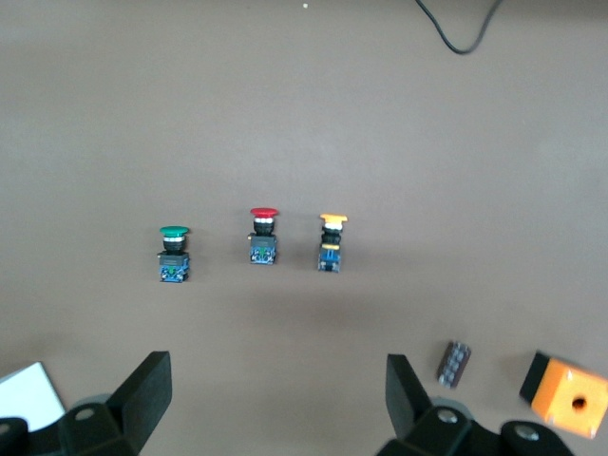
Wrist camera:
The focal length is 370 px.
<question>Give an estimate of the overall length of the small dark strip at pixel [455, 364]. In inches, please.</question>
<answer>~3 inches</answer>
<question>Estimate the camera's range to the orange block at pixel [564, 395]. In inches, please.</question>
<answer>~20 inches</answer>
